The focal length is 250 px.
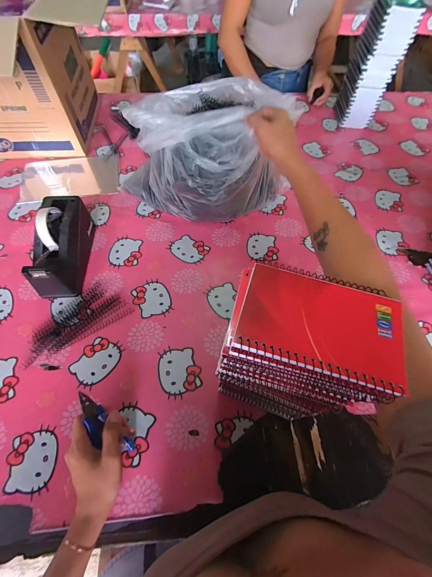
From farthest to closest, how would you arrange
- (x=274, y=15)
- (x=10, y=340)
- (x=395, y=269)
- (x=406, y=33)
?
(x=274, y=15) → (x=406, y=33) → (x=395, y=269) → (x=10, y=340)

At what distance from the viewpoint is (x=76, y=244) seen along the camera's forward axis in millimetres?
519

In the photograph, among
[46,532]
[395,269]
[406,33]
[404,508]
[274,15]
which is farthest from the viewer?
[274,15]

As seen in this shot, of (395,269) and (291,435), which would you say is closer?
(291,435)

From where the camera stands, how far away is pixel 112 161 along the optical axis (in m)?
0.759

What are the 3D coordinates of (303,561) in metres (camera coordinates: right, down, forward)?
(0.072, 0.224, 0.206)

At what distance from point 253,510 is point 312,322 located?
255 millimetres

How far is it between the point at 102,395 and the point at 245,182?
508 millimetres

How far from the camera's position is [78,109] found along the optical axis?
717 mm

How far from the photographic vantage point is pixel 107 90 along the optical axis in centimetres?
180.2

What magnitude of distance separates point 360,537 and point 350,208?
0.664 m

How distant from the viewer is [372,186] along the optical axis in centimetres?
70.6

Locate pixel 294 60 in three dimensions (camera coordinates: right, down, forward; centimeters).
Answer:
(29.8, -86.9, 95.5)

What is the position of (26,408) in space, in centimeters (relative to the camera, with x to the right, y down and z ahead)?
(-31.8, 20.1, 42.0)

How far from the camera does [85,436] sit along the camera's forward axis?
0.342 metres

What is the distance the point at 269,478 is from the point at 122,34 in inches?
85.88

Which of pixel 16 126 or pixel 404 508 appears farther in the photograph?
pixel 16 126

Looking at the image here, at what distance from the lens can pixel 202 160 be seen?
0.484 m

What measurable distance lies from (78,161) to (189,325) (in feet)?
2.135

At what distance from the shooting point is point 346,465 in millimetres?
393

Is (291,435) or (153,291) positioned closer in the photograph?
(291,435)

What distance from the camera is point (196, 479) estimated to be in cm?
37.8

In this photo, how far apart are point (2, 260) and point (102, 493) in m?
0.534
